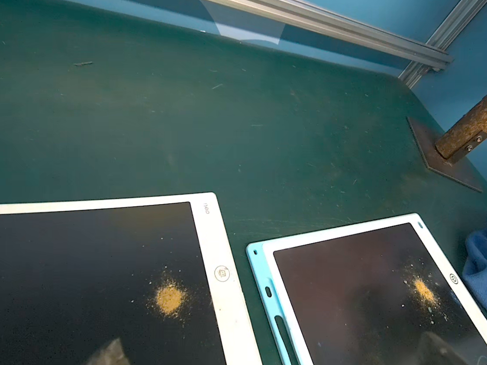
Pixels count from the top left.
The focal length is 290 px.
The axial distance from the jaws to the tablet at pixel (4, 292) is 0.065 meters.
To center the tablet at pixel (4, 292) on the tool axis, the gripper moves 0.161 meters to the left and 0.050 meters down.
